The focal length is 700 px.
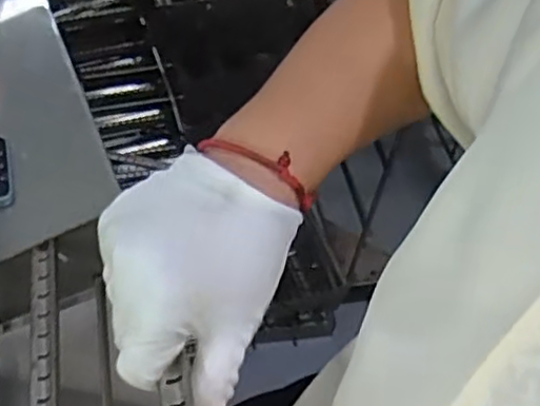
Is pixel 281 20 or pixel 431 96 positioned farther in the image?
pixel 281 20

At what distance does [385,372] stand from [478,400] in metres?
0.049

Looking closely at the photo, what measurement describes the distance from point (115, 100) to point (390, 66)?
941 mm

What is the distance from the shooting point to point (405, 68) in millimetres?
385

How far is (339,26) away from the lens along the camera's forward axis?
393 millimetres

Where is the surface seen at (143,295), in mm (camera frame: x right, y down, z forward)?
(-55, 41, 302)

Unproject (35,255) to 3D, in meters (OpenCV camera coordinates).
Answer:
(-0.137, 0.031, 0.396)

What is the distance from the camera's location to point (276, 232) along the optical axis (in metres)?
0.335

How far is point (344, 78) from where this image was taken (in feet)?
1.253

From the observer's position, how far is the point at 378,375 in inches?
11.38

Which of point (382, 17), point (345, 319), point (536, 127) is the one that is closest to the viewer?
point (536, 127)

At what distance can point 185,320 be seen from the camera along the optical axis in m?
0.307

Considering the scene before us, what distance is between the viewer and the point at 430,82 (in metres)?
0.375

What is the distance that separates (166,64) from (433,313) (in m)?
1.054

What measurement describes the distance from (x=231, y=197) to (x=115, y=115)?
95.7 cm

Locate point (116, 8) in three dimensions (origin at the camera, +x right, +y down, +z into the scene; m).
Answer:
(-0.283, -0.357, 1.274)

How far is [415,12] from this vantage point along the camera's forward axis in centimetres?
36.7

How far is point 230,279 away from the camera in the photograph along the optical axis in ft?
1.031

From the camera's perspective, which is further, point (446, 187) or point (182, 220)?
point (182, 220)

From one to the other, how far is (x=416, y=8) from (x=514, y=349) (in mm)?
194

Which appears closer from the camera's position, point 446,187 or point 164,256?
point 446,187

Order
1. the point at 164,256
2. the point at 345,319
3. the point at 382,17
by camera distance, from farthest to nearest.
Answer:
1. the point at 345,319
2. the point at 382,17
3. the point at 164,256

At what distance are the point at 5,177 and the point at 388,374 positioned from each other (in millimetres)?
413
